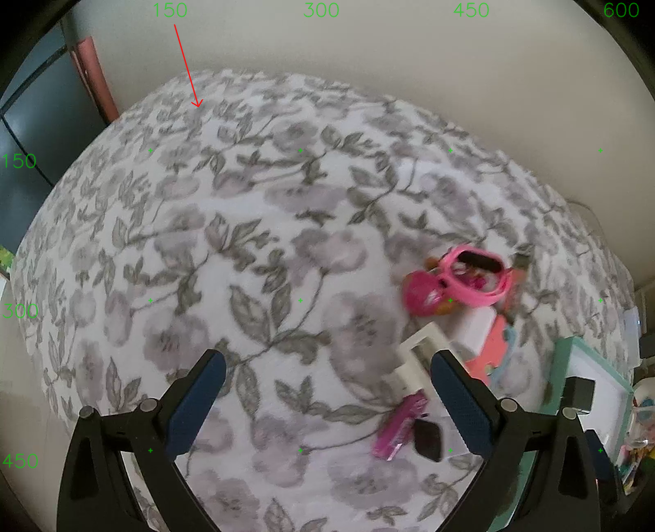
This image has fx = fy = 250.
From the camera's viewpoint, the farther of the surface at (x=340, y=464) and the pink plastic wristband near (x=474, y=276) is the pink plastic wristband near (x=474, y=276).
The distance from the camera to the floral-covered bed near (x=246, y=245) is 22 centimeters.
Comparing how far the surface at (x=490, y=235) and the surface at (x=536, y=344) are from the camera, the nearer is the surface at (x=536, y=344).
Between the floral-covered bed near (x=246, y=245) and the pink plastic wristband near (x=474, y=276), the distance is 21 centimeters.
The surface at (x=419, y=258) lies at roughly 23 centimeters from the camera.
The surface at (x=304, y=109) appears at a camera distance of 31 centimeters.
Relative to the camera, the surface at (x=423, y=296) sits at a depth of 18 centimeters.
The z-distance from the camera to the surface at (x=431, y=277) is 18 centimeters.
